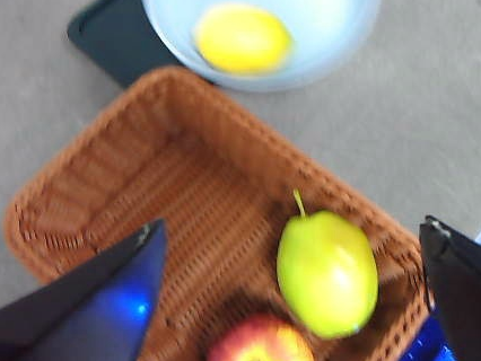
If someone looked at this image through the back of the sheet, on which side of the large green fruit @ (326, 263) would they see the lemon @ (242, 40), right or left?
Answer: right
Is pulling the lemon to the left in the photo a way to move it away from the large green fruit @ (326, 263)?
Answer: yes
After mirroring the image left-to-right, which would appear higher, the large green fruit @ (326, 263) or the lemon?
Answer: the lemon
